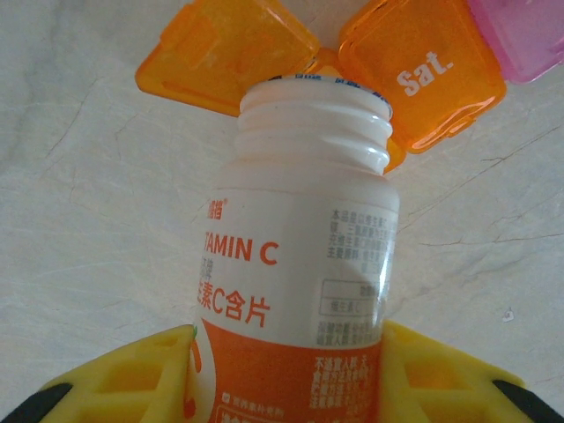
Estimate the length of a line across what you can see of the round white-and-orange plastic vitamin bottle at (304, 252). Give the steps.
Actual span: about 4.2 cm
Edges: (204, 242), (390, 262)
Span in pixels = sqrt((390 - 204)^2 + (262 - 242)^2) = 187 px
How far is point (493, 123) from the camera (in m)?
0.115
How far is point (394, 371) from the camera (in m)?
0.073
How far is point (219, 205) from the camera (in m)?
0.076
